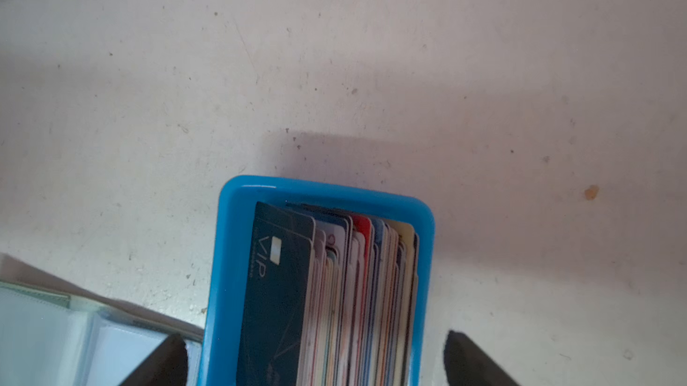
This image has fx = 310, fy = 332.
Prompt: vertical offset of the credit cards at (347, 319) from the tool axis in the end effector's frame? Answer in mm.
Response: down by 22

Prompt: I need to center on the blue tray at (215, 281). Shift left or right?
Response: left

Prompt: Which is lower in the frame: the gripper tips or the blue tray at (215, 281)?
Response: the gripper tips

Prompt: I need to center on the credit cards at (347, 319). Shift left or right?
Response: right

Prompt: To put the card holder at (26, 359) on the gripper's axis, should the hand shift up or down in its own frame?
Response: down

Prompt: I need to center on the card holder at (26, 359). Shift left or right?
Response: left

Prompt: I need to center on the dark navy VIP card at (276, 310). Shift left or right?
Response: left

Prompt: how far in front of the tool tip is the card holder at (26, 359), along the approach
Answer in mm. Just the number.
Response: 59

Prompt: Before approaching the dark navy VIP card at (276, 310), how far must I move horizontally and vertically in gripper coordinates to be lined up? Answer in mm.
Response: left by 14 and down by 28

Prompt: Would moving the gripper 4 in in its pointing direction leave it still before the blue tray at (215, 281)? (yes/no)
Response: no

